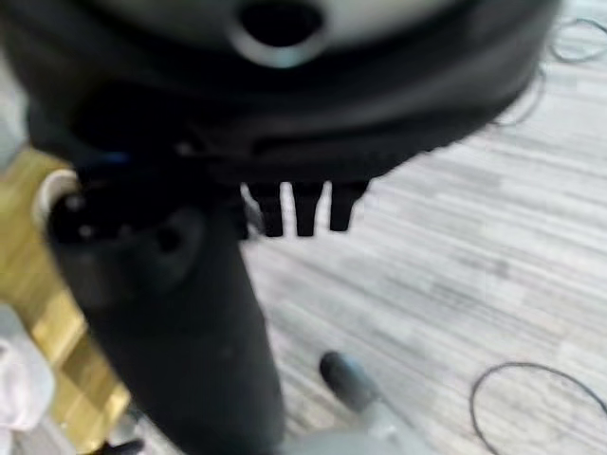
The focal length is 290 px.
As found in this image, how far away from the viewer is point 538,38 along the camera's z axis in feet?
0.162

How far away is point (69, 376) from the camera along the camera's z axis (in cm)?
54.4

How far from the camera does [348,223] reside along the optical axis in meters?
0.131

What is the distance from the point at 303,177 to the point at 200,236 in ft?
0.082

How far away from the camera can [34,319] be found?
0.373 m

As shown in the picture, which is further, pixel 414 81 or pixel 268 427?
pixel 268 427

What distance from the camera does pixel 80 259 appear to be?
0.045 metres

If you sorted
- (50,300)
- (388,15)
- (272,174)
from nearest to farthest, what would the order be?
(388,15) → (272,174) → (50,300)

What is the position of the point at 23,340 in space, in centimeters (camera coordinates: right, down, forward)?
(-35.2, 13.1, 35.5)

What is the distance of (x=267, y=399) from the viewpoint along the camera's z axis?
74 mm

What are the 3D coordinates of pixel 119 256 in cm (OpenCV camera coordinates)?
(-2.9, 0.3, 4.5)

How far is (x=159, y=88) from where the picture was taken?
1.68 inches

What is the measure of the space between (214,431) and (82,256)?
52 millimetres

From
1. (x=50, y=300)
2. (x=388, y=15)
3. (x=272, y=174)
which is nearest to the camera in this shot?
(x=388, y=15)

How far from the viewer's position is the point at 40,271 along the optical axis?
396 mm

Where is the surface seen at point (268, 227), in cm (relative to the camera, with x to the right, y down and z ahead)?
(-1.5, -0.4, 12.9)

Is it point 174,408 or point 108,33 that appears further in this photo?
point 174,408

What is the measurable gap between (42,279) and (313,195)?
469 mm

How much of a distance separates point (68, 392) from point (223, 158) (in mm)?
714

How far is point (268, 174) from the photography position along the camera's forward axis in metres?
0.060

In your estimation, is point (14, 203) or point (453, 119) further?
point (14, 203)

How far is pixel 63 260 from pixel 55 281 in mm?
453
